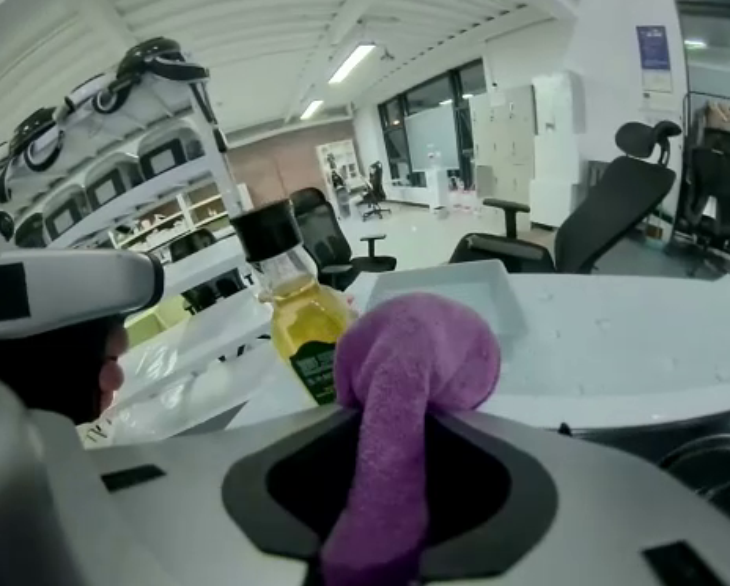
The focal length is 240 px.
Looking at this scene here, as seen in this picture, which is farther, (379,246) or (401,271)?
(379,246)

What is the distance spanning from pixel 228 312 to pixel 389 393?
1573 millimetres

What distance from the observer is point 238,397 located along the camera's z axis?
143.4cm

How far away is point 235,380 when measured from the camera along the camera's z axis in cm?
161.9

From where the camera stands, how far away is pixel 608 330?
0.636 feet

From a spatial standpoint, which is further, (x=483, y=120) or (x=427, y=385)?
(x=483, y=120)

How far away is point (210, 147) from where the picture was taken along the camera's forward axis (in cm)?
75.9

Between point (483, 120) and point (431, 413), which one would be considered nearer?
point (431, 413)

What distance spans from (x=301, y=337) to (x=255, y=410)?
19.3cm

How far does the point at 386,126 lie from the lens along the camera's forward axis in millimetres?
4887

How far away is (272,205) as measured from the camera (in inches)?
4.53

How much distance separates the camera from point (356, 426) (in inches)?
3.27

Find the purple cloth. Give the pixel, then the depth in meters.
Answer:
(412,358), 0.091 meters

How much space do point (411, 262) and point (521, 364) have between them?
8.379 feet

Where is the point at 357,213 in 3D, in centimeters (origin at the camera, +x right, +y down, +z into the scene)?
(-17.5, -175.0, 509.6)

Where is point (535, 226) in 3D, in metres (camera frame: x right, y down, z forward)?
(2.041, -0.814, 2.372)

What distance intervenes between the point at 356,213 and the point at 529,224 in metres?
3.57

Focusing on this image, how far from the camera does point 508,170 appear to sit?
2.36 metres
